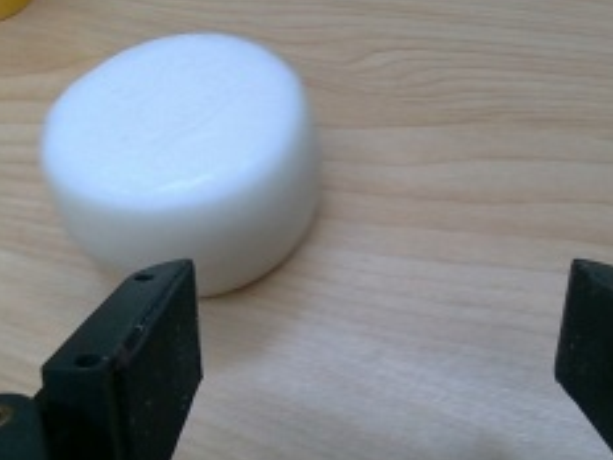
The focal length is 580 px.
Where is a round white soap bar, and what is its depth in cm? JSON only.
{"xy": [178, 141], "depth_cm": 12.5}
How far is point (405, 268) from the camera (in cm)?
14.8
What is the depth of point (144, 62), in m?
0.140
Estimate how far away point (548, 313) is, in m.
0.139
